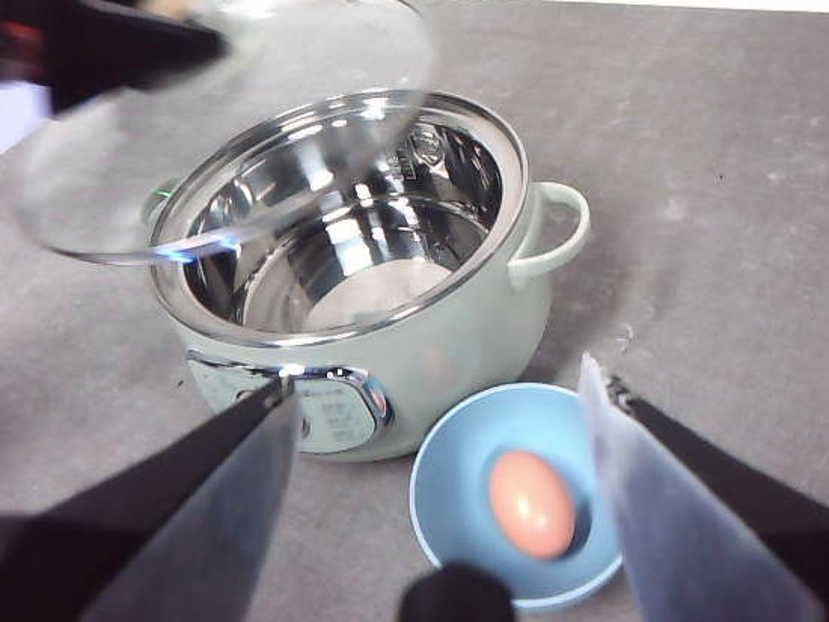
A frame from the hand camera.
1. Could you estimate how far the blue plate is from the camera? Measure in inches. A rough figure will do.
Depth: 15 inches.
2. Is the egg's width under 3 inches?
Yes.
